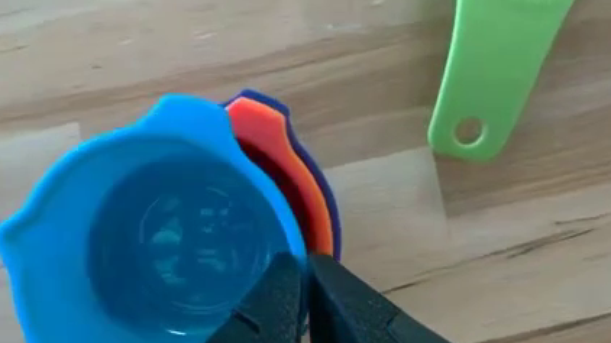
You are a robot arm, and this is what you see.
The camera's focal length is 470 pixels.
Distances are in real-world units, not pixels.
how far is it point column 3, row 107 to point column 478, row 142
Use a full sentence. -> The straight-line distance between point column 3, row 107 and point column 478, row 142 is 198mm.
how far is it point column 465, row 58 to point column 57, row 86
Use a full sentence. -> The straight-line distance between point column 465, row 58 and point column 57, row 86 is 166mm.
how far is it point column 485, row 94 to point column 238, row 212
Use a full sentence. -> The straight-line distance between point column 485, row 94 and point column 238, row 212 is 106mm.
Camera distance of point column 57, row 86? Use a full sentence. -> Along the camera's viewing axis, point column 57, row 86 is 194mm out.
